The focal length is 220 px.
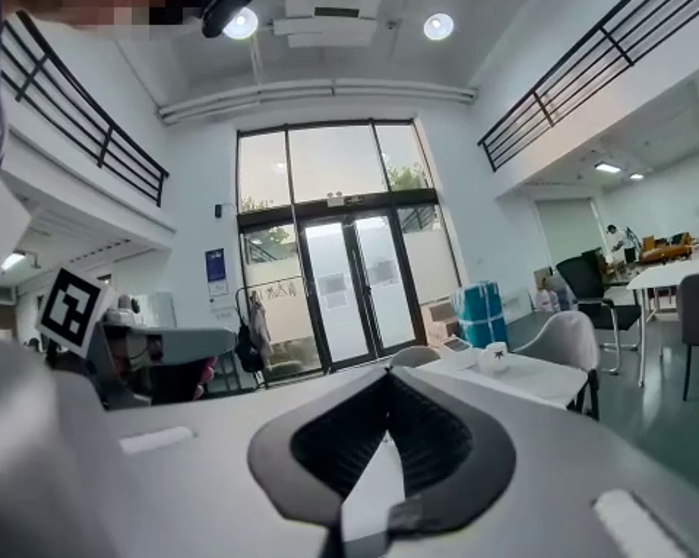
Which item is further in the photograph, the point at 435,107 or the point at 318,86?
the point at 435,107

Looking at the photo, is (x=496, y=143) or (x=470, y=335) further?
(x=496, y=143)

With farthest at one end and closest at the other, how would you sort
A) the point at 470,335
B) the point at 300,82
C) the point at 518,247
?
1. the point at 518,247
2. the point at 300,82
3. the point at 470,335

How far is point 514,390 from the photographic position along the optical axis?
20.19 inches

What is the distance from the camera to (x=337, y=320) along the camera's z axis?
332.4 cm

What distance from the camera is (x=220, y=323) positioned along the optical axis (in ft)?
9.640

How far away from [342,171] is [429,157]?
5.154 feet

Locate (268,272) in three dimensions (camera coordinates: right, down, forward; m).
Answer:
(-1.219, -0.088, 3.314)

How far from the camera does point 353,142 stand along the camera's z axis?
11.750ft

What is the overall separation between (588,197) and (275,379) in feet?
26.129

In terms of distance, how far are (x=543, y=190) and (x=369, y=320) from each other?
4.514m

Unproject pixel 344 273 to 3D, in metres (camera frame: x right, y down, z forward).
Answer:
(-0.080, -0.077, 3.384)

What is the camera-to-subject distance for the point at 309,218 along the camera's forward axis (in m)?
3.384

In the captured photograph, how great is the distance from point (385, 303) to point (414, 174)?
235.3 centimetres

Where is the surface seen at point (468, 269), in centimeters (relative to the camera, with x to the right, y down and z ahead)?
(188.9, -13.2, 318.9)

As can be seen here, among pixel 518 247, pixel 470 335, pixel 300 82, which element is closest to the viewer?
pixel 470 335

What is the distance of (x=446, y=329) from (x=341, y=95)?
4.098 meters

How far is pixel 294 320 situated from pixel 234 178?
7.960 ft

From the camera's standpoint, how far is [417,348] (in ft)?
3.738

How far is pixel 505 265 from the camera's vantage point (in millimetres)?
3209

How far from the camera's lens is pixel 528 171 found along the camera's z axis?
240.4 cm

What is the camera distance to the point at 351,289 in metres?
3.369

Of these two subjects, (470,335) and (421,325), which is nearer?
(470,335)
